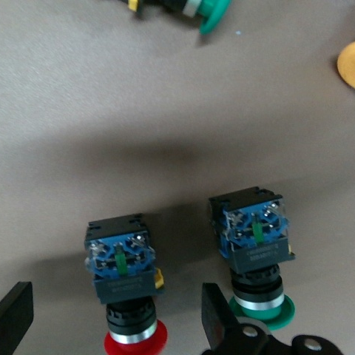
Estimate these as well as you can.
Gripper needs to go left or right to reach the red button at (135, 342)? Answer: Right.
